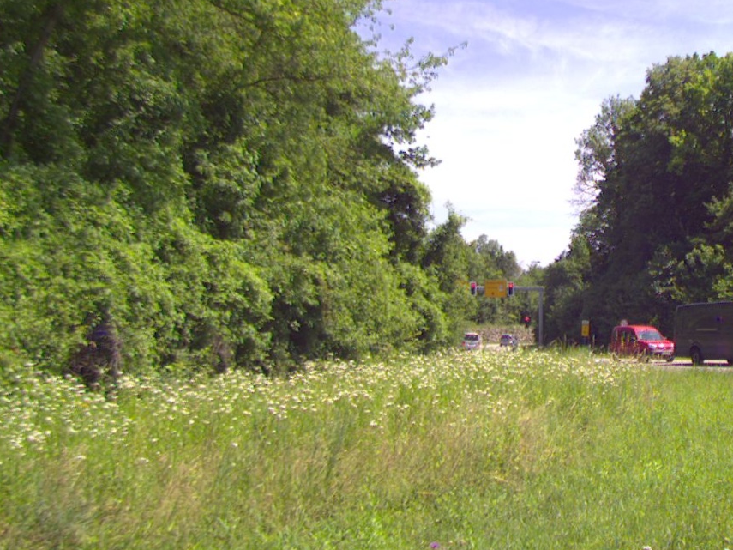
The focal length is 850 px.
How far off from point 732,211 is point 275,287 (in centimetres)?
5358

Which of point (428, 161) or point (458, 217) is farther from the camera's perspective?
point (458, 217)

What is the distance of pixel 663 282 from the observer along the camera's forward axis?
204 ft

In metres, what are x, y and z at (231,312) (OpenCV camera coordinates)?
(-2.14, 0.61, 14.55)

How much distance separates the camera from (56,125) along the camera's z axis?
573 inches

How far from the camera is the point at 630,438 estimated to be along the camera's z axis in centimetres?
980

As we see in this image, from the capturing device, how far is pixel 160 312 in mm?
13064

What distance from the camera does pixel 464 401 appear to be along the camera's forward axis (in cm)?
999

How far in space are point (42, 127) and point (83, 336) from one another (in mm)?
4581

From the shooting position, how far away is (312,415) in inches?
345

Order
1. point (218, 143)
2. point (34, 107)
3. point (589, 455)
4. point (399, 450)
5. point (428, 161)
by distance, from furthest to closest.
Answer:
1. point (428, 161)
2. point (218, 143)
3. point (34, 107)
4. point (589, 455)
5. point (399, 450)

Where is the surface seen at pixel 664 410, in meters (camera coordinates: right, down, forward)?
(4.67, 2.05, 12.75)

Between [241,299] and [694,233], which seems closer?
[241,299]

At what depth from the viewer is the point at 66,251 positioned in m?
11.8

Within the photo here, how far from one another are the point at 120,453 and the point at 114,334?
454cm

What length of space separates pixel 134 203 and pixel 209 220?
3.57m

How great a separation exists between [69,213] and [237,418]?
507 centimetres

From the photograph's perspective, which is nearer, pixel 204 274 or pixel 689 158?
pixel 204 274

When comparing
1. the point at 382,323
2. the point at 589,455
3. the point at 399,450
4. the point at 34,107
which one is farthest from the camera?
the point at 382,323

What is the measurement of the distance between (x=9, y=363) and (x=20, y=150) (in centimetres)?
645

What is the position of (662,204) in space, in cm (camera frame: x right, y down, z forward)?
(2443, -571, 6771)

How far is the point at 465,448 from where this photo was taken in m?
7.63

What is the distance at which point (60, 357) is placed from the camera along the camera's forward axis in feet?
35.3
